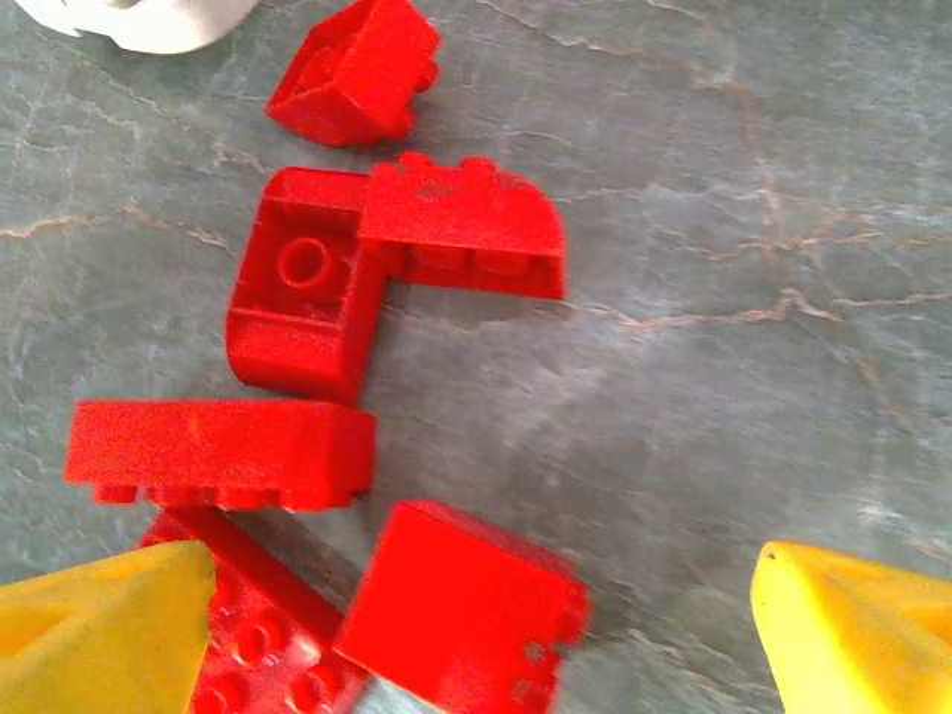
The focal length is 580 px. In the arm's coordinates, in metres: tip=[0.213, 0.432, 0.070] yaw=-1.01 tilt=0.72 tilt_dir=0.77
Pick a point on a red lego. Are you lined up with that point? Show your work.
Red lego: at (461, 613)
Spot straight below the gripper: (502, 558)
Error right in the picture ≈ -0.008 m
Error up in the picture ≈ -0.010 m
Picture right, in the arm's axes = (cos(yaw), sin(yaw)) = (cos(-1.01), sin(-1.01)) = (0.532, -0.847)
Picture up, in the arm's axes = (-sin(yaw), cos(yaw)) = (0.847, 0.532)
Move = error right * picture right + error up * picture up = -0.008 * (0.532, -0.847) + (-0.010) * (0.847, 0.532) = (-0.013, 0.001) m
Goal = tip + move = (0.213, 0.432) + (-0.013, 0.001) = (0.200, 0.433) m
Distance to move = sqrt((-0.013)^2 + 0.001^2) = 0.013 m
Lined up (within 0.02 m)? 0.013 < 0.02, so yes
